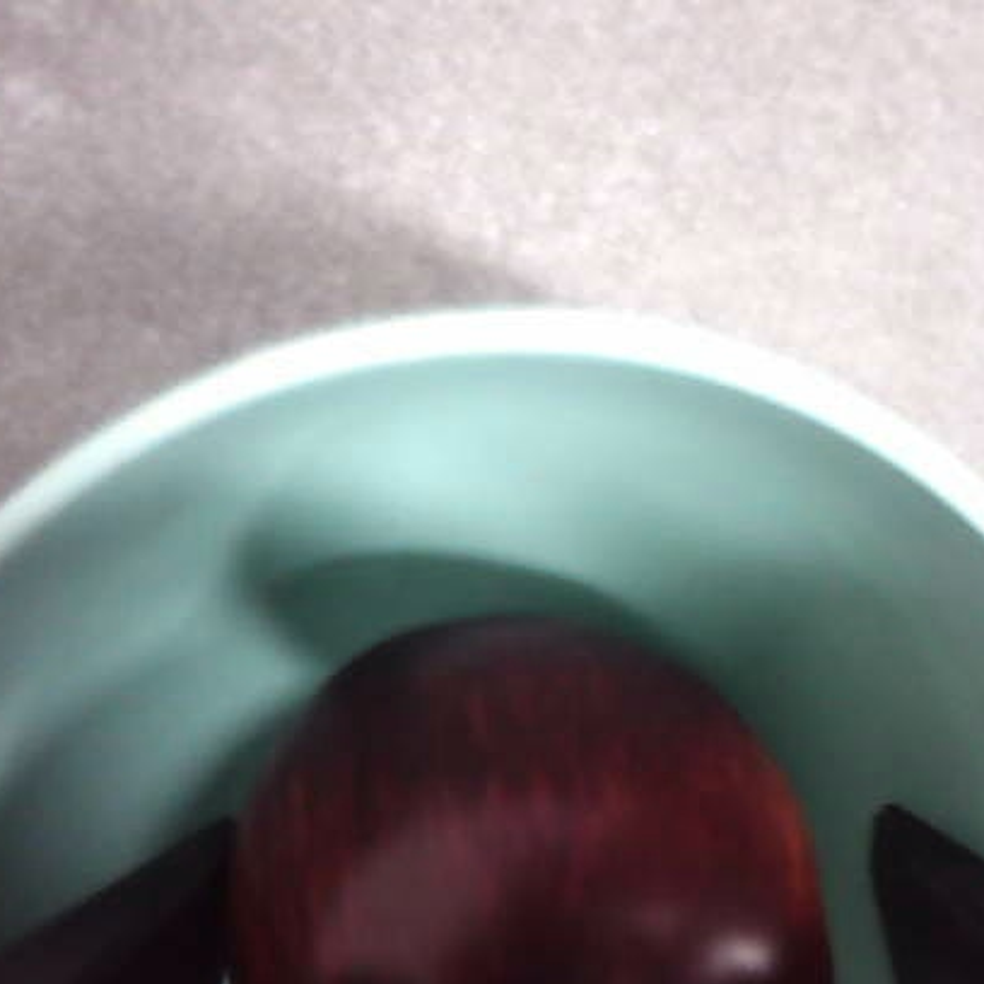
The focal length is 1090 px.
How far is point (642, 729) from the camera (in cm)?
9.8
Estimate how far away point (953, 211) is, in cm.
15.6
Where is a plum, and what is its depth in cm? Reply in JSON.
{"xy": [534, 895], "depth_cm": 8.7}
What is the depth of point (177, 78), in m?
0.142
